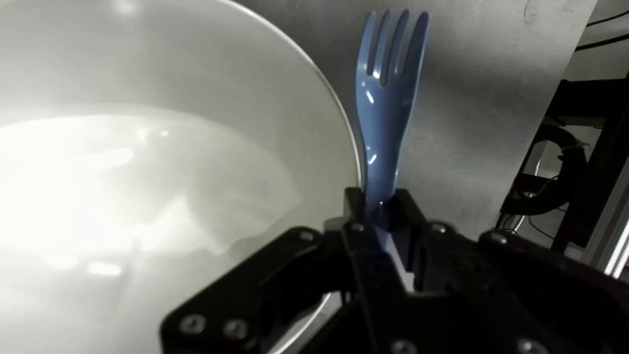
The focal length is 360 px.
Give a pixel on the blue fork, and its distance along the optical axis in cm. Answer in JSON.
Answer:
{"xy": [386, 108], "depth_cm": 15.4}

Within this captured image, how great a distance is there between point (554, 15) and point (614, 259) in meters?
0.247

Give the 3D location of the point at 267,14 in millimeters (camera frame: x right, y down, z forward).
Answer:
(-29, -99, 221)

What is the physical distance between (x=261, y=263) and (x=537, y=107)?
0.301 meters

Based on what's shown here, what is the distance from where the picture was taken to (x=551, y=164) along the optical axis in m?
0.552

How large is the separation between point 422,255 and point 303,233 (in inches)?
1.79

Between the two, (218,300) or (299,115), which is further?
(299,115)

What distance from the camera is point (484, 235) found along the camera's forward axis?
126 millimetres

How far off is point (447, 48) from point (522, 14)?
0.076 m

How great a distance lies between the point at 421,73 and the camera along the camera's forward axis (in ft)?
0.867

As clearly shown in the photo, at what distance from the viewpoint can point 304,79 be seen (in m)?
0.173

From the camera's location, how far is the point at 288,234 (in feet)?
0.397

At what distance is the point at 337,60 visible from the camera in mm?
241

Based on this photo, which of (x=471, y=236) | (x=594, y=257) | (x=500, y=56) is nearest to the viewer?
(x=500, y=56)

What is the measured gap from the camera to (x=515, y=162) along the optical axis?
0.310m

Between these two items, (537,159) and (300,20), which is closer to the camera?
(300,20)

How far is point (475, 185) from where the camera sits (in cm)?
30.1

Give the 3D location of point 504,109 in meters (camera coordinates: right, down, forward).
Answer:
(0.156, -0.056, 0.297)
